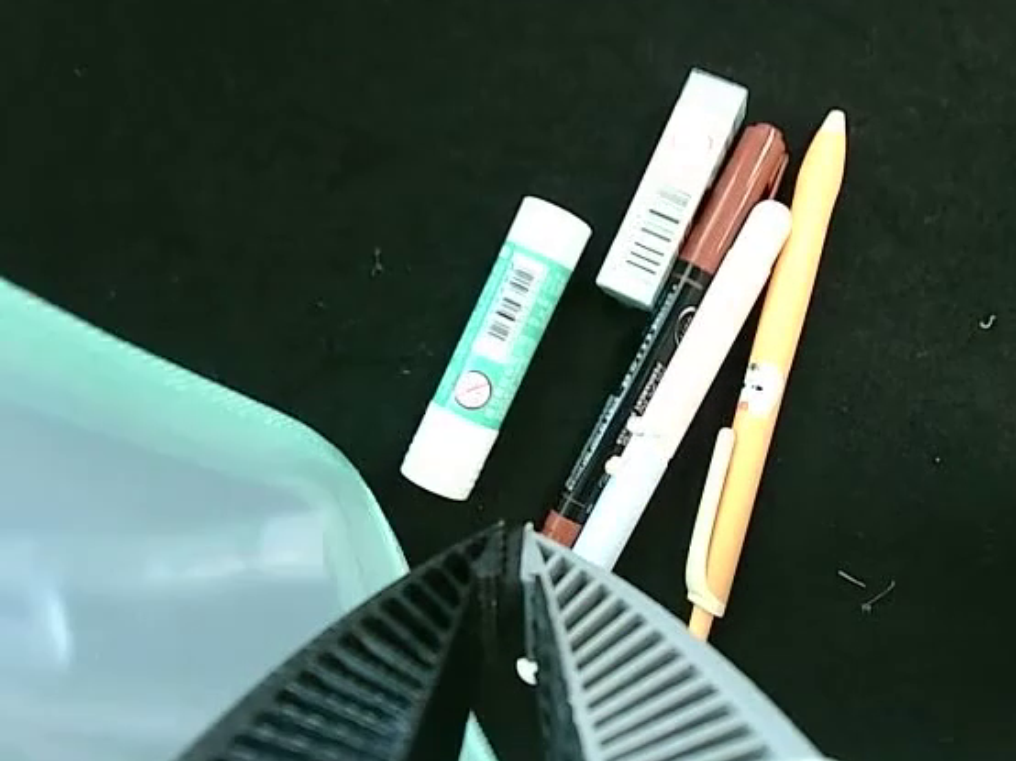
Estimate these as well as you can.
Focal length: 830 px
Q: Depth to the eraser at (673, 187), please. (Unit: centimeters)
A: 22.5 centimeters
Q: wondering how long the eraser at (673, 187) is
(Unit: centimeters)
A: 6.5 centimeters
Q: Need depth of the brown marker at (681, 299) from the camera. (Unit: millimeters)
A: 225 millimeters
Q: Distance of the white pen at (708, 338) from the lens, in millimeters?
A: 223 millimeters
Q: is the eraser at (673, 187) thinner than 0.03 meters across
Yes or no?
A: yes
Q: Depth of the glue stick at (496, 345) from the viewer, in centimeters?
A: 22.4 centimeters
